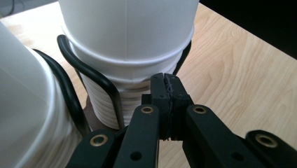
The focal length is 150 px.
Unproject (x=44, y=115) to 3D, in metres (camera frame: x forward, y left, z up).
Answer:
(0.065, 0.045, -0.013)

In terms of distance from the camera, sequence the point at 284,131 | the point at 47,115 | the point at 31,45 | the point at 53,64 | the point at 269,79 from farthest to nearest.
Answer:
the point at 269,79, the point at 31,45, the point at 284,131, the point at 53,64, the point at 47,115

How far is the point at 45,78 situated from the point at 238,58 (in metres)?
0.344

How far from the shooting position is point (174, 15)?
0.078 m

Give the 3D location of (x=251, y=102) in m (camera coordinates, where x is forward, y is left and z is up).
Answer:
(0.259, -0.176, -0.030)

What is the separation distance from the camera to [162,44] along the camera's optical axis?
8.9cm

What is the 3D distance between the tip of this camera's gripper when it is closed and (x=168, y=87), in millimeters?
18

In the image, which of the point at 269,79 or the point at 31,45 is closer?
the point at 31,45

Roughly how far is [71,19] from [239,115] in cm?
25.9

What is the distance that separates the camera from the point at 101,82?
0.095 m

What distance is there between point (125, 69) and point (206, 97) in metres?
0.193

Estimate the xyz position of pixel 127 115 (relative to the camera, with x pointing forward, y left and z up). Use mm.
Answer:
(157, 22, -32)

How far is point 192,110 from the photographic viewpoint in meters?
0.074

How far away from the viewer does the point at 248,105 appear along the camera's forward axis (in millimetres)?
253

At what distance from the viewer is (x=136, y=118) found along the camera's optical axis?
0.223ft

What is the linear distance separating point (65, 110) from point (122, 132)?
37mm

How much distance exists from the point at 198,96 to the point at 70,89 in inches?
8.19

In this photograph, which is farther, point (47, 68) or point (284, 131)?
point (284, 131)

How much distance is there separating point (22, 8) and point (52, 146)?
1.587m

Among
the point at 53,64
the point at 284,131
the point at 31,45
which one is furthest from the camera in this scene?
the point at 31,45

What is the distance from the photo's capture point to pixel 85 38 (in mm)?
85

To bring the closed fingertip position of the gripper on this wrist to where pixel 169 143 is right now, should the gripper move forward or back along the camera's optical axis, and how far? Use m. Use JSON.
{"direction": "forward", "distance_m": 0.091}

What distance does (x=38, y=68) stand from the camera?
68mm

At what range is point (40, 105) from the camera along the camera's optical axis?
0.063 metres

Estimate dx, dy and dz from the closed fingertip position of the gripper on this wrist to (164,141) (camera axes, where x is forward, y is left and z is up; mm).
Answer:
(91, -11, -75)

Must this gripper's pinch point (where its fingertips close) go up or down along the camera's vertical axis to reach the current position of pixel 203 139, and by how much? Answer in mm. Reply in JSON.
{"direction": "down", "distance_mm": 19}

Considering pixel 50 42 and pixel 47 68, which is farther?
pixel 50 42
